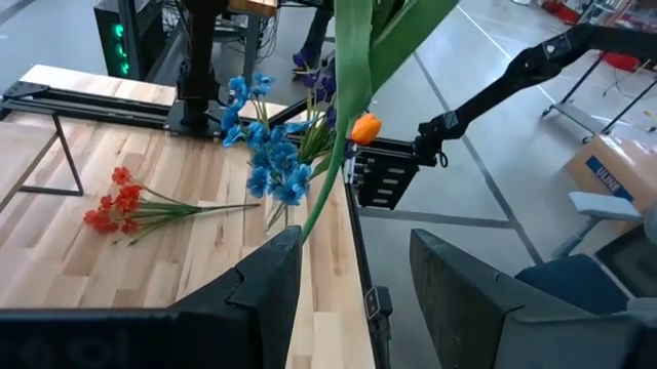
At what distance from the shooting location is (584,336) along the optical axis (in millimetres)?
43

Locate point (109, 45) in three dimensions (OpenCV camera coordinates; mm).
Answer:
(-1319, -845, 1959)

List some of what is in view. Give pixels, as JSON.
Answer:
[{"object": "green stem", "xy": [334, 154]}]

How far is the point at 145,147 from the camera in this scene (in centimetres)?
71.7

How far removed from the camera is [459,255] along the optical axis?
8.4 cm

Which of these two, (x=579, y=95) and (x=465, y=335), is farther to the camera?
(x=579, y=95)

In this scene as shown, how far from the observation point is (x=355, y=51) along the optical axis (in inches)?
4.88

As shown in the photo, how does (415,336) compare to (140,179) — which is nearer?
(140,179)

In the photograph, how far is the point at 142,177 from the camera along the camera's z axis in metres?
0.66

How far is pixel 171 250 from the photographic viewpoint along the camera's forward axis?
570 millimetres

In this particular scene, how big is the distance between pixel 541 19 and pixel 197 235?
23.461ft

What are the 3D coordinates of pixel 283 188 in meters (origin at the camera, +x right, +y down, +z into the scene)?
(-0.055, 0.001, 0.389)

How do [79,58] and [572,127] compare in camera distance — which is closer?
[79,58]

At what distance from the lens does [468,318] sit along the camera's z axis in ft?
0.23

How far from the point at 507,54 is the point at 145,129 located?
5306mm

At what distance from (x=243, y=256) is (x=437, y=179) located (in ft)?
6.58

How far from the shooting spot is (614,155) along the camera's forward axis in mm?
2617

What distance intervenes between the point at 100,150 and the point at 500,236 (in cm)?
215.4
